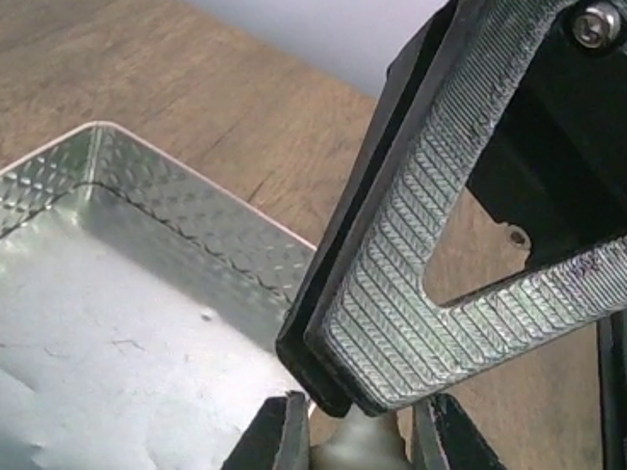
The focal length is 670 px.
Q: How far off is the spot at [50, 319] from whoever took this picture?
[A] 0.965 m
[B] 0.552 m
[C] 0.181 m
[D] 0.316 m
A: [D]
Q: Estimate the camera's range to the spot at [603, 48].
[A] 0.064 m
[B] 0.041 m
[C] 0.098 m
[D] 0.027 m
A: [C]
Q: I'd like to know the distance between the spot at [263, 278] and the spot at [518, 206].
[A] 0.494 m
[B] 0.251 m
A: [B]
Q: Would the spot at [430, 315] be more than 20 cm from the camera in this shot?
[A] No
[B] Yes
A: [A]
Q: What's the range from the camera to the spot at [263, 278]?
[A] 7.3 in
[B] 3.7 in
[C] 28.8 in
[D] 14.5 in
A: [D]
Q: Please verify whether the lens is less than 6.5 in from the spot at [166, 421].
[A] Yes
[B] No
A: [B]
